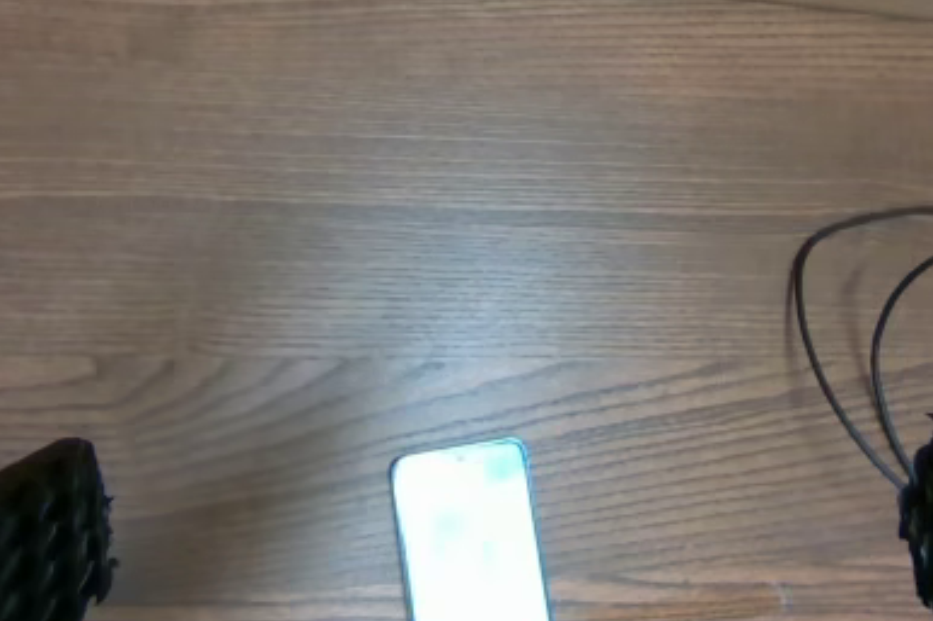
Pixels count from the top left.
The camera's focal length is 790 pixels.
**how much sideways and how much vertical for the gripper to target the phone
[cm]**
left: 0.6 cm, down: 29.6 cm

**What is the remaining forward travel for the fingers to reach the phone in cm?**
21.9 cm

